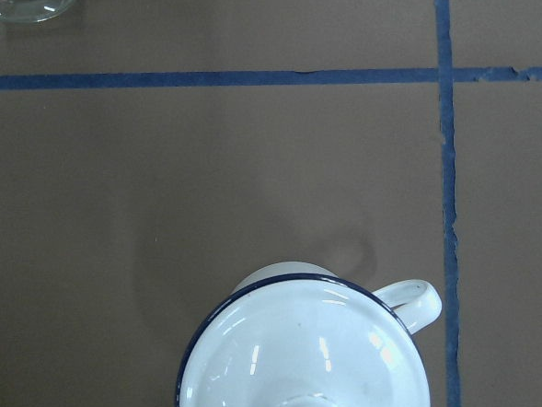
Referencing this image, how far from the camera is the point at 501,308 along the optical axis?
28.7 centimetres

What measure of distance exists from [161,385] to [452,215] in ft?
0.742

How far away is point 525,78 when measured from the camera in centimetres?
28.8

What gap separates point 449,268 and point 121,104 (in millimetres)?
247

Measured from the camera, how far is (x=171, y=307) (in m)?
0.288

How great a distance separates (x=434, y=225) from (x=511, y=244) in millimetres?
54

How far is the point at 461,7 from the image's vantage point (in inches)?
11.35

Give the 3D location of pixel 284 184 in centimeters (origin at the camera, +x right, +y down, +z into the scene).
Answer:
(0.9, -1.3, 28.8)

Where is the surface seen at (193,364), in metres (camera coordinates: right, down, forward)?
(-0.031, 0.064, 0.172)

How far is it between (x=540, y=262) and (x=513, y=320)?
0.043m

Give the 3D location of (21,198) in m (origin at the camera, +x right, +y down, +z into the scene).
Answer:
(-0.166, -0.003, 0.289)

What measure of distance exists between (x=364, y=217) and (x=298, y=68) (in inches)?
4.35

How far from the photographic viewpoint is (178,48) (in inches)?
11.39

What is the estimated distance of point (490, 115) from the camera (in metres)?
0.288

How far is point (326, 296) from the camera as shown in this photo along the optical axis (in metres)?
0.169

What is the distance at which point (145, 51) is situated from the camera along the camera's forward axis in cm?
28.9

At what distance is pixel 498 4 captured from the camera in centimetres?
28.8

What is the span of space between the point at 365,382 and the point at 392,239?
13.5cm
